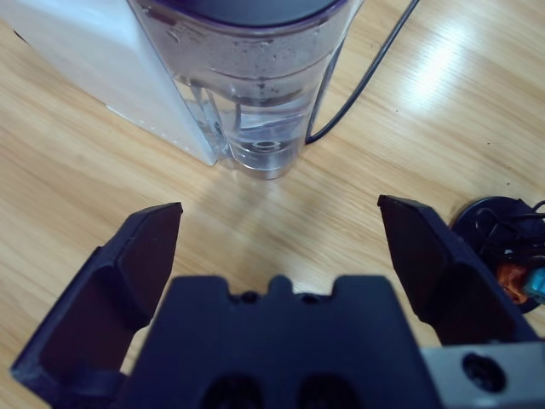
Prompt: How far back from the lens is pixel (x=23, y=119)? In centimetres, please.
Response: 24.8 centimeters.

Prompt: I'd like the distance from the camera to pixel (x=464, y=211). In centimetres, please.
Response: 24.1 centimeters.

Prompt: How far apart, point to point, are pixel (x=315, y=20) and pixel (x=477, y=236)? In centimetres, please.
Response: 24.5 centimeters.

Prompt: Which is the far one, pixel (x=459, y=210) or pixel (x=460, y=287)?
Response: Pixel (x=459, y=210).

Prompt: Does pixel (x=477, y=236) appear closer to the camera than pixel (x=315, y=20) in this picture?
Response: No.

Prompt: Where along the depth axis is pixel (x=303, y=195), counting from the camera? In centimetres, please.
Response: 24.6 centimeters.

